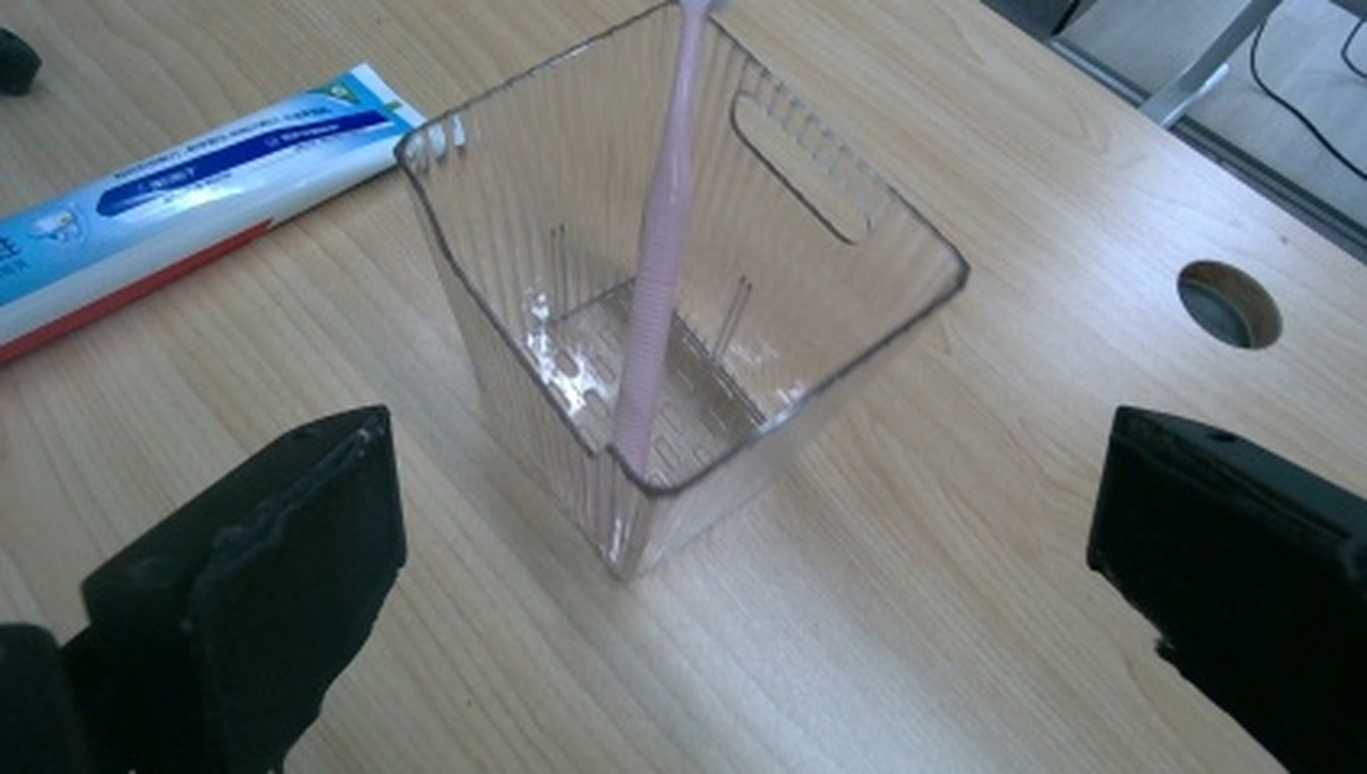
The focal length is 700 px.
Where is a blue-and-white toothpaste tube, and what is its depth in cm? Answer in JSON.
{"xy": [98, 246], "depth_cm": 23.1}
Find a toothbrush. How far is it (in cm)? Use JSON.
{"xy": [665, 217], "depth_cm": 20.4}
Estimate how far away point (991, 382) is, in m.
0.285
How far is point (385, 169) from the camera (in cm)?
29.5
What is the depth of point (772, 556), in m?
0.240
